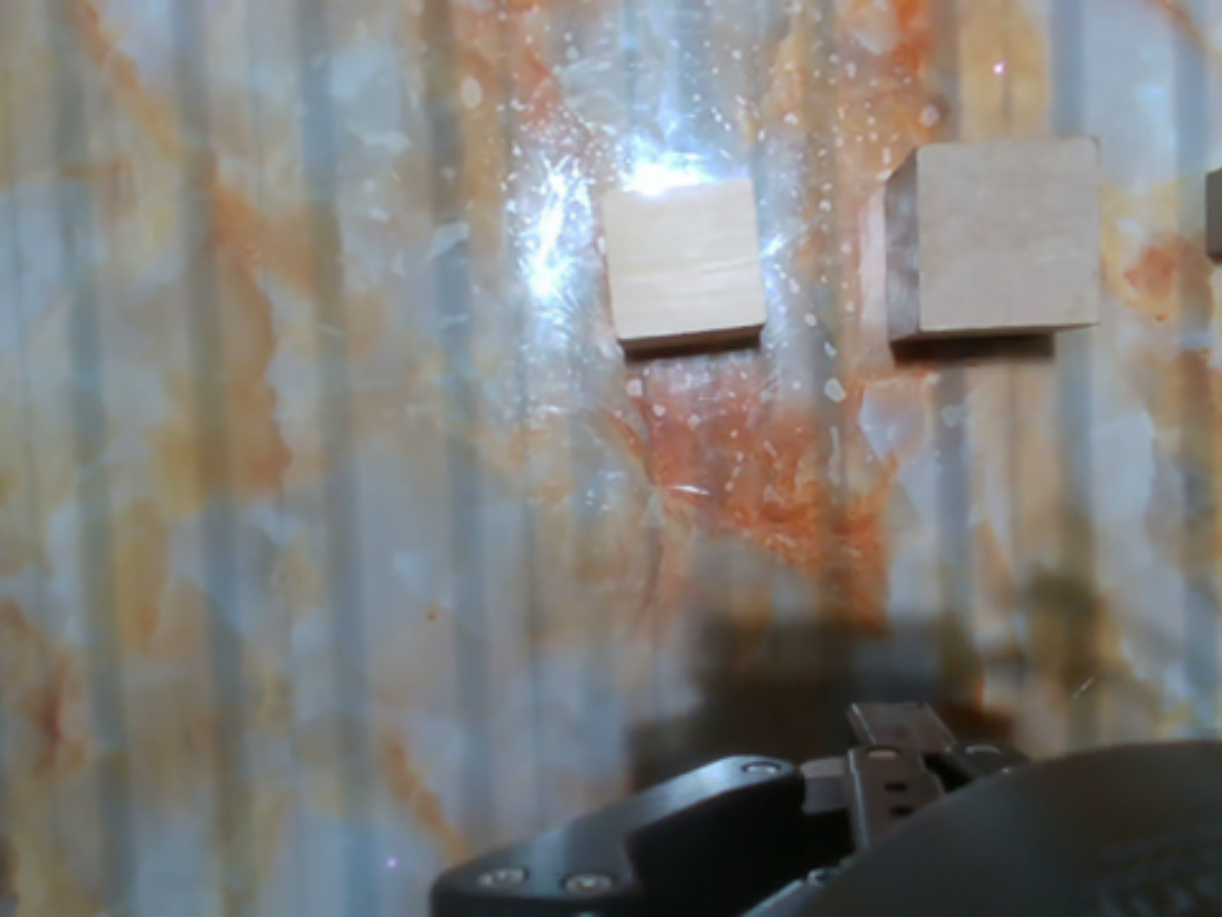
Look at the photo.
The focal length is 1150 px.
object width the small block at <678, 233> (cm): 5
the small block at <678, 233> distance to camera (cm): 37
